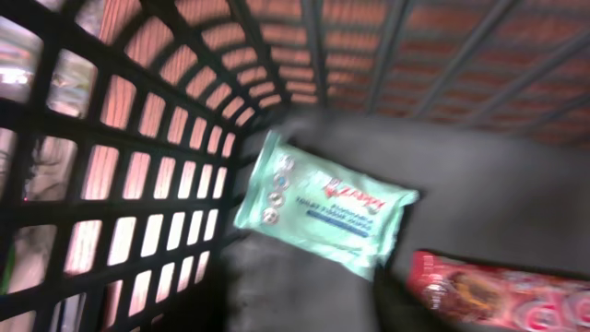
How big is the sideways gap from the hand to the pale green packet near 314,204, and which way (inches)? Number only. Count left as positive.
-0.6
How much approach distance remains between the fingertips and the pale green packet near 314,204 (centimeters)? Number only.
13.0
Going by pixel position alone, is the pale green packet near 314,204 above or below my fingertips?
above
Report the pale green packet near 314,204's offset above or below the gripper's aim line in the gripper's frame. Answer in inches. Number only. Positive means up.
-2.4
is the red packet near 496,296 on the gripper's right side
yes
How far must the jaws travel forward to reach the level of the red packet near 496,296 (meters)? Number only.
0.083
